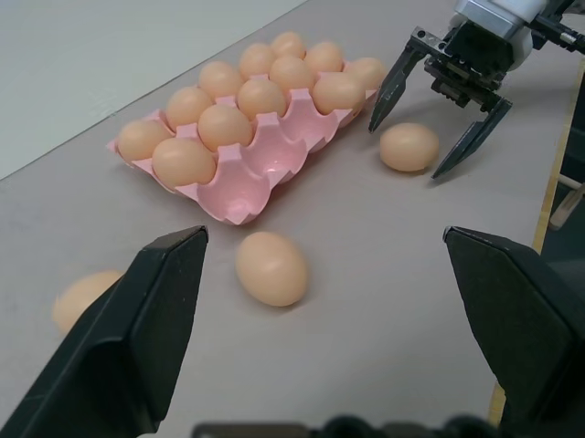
I'd like the distance from the camera to the spot at pixel (556, 316).
1. 0.131 m 2. 0.062 m
Answer: 2.
I'd like the distance from the camera to the spot at pixel (192, 108).
1. 0.587 m 2. 0.281 m 3. 0.195 m 4. 0.406 m
Answer: 2.
I'd like the distance from the camera to the spot at pixel (213, 146).
1. 0.549 m 2. 0.266 m 3. 1.135 m
Answer: 2.
I'd like the distance from the camera to the spot at pixel (383, 129).
1. 0.704 m 2. 0.327 m
Answer: 2.
I'd like the distance from the camera to the spot at pixel (239, 392).
1. 0.180 m 2. 0.271 m
Answer: 1.
I'd like the distance from the camera to the spot at pixel (92, 245).
1. 2.342 m 2. 0.243 m 3. 1.100 m 4. 0.517 m
Answer: 2.
What's the depth of the spot at pixel (346, 243) in this frame?
1. 0.242 m 2. 0.480 m
Answer: 1.
Estimate the distance that separates the spot at pixel (383, 129) and the spot at pixel (192, 108).
1. 0.167 m 2. 0.328 m 3. 0.234 m
Answer: 1.
